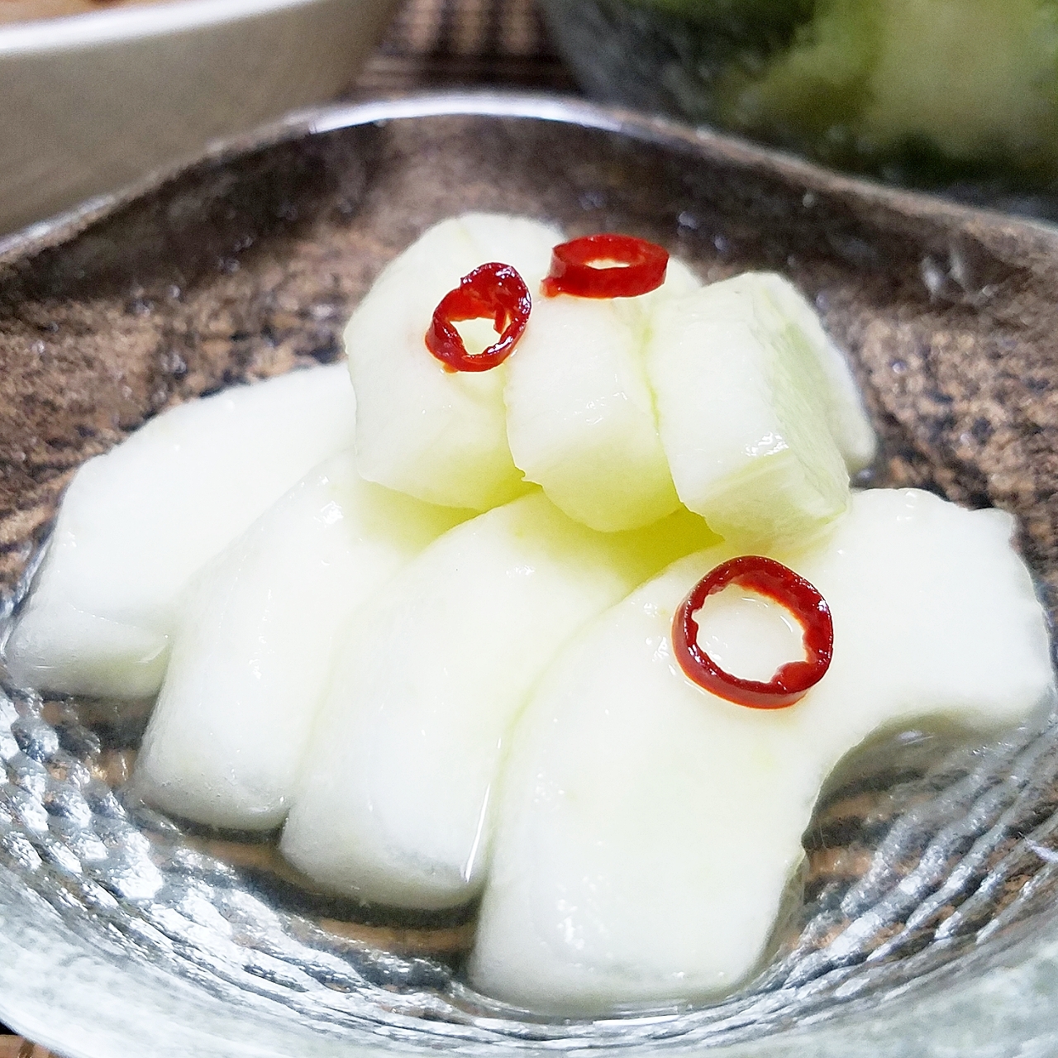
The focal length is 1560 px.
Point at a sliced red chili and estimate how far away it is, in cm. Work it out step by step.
Location: (786, 597)
Endpoints: (672, 620), (833, 645)
Size in the image = √((833 − 672)² + (645 − 620)²) = 163 px
Real size ≈ 1.0 cm
Distance = focal length × real size ÷ size in the image = 1560 × 1.0 ÷ 163 = 9.6 cm
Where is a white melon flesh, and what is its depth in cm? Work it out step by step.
Location: (724, 778)
Endpoints: (469, 972), (1007, 528)
Size in the image = √((1007 − 469)² + (972 − 528)²) = 698 px
Real size ≈ 4.2 cm
Distance = focal length × real size ÷ size in the image = 1560 × 4.2 ÷ 698 = 9.4 cm
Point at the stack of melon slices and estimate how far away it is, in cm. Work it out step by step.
Location: (531, 614)
Endpoints: (27, 607), (1042, 628)
Size in the image = √((1042 − 27)² + (628 − 607)²) = 1015 px
Real size ≈ 6.5 cm
Distance = focal length × real size ÷ size in the image = 1560 × 6.5 ÷ 1015 = 10.0 cm
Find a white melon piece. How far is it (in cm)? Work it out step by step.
Location: (450, 696)
Endpoints: (323, 884), (567, 518)
Size in the image = √((567 − 323)² + (884 − 518)²) = 440 px
Real size ≈ 2.8 cm
Distance = focal length × real size ÷ size in the image = 1560 × 2.8 ÷ 440 = 9.9 cm
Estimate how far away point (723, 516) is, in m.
0.099
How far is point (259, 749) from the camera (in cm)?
9.9
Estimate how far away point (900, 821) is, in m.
0.102
